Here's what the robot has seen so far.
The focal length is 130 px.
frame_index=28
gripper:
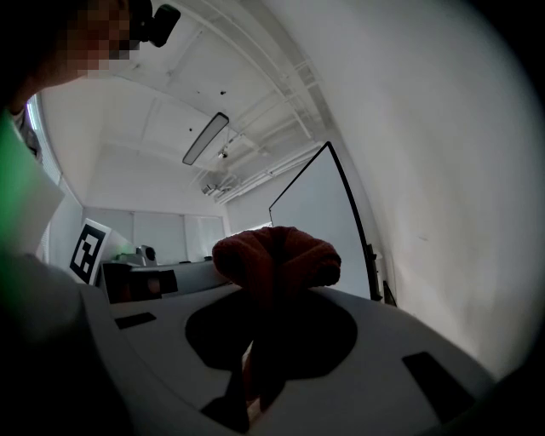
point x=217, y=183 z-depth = 3.93m
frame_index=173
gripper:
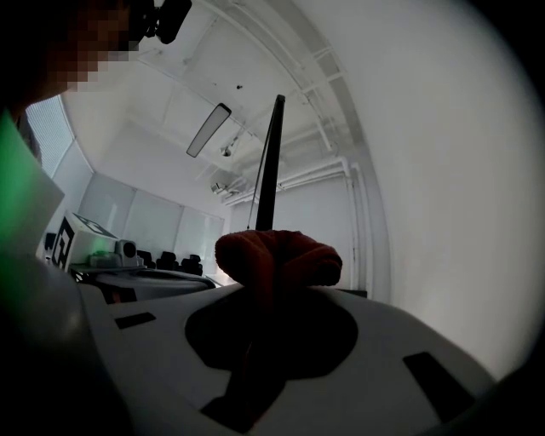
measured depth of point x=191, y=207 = 2.97m
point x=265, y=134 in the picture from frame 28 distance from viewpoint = 2.64m
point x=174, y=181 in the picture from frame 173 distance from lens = 2.68m
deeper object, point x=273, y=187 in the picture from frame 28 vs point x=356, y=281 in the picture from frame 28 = Point x=273, y=187 in the picture from frame 28
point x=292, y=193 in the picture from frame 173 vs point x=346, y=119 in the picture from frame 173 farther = Point x=292, y=193 in the picture from frame 173
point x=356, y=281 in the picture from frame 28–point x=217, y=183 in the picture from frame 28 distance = 4.30m
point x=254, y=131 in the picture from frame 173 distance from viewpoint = 2.25m
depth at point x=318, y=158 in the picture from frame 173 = 2.29m
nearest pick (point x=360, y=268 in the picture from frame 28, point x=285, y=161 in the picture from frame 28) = Point x=360, y=268 in the picture from frame 28
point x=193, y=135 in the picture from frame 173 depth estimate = 2.34m
